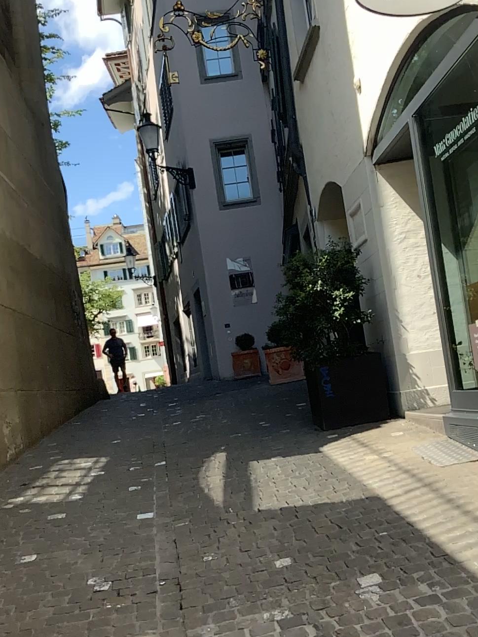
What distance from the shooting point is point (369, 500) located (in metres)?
4.39

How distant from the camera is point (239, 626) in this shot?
3.11 m

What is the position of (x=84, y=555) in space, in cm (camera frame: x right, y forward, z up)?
(-82, 424, -127)

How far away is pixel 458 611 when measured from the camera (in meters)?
2.89

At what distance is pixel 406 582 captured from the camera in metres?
3.23

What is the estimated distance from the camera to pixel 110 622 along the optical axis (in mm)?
3335

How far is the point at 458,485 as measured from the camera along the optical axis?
442cm

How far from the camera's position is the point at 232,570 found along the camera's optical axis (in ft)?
12.3

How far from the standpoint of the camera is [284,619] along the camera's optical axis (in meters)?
3.10

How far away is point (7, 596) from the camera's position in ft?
12.4
